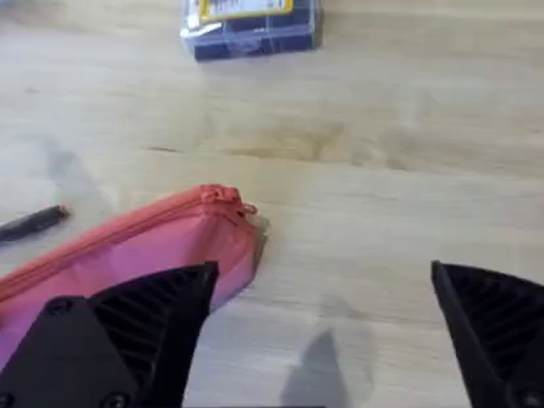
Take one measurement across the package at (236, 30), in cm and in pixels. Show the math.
Actual size ≈ 13.5 cm
Endpoints: (181, 30), (317, 30)
Size in the image = 317 − 181 = 136 px
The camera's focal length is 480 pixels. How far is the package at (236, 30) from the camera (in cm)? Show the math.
Distance = focal length × actual size ÷ size in the image = 480 × 13.5 ÷ 136 = 47.6 cm
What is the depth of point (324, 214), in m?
0.420
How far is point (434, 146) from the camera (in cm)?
43.5
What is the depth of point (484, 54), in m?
0.468
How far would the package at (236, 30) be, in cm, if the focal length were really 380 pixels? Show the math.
Distance = focal length × actual size ÷ size in the image = 380 × 13.5 ÷ 136 = 37.7 cm
